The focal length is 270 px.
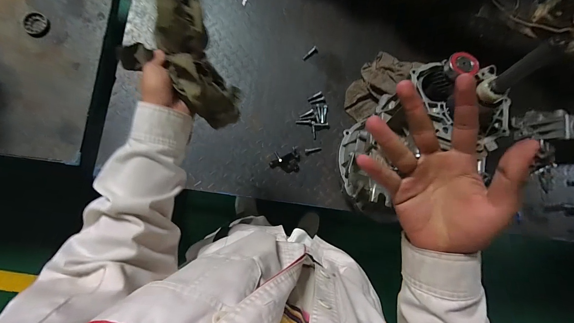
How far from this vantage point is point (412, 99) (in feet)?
0.82

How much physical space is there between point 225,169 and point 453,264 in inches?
25.30

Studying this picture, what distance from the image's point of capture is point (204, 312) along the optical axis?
23.3cm

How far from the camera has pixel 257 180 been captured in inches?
32.12

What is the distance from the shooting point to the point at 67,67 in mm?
738

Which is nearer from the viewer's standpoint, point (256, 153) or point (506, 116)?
point (506, 116)

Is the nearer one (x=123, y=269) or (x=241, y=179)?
(x=123, y=269)

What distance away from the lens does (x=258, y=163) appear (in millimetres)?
817

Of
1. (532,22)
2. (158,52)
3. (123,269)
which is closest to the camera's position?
(123,269)

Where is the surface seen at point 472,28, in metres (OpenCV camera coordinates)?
(0.686, -0.492, 0.992)

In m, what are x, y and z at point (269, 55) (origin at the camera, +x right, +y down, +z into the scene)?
(-0.056, -0.338, 0.854)

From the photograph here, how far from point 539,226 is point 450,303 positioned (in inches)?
38.30

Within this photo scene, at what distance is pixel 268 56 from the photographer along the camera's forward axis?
0.85 meters

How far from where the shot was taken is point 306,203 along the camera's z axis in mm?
838

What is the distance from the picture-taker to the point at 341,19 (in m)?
0.90

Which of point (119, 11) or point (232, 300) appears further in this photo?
point (119, 11)

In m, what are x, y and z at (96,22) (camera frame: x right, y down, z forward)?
(-0.554, -0.402, 0.779)

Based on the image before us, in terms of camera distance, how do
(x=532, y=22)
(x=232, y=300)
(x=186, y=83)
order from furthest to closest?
(x=532, y=22)
(x=186, y=83)
(x=232, y=300)

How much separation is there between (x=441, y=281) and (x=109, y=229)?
39.4 cm

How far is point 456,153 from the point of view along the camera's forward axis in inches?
10.53

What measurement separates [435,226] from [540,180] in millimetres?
973

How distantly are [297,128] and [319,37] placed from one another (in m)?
0.32

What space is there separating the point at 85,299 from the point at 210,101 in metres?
0.27
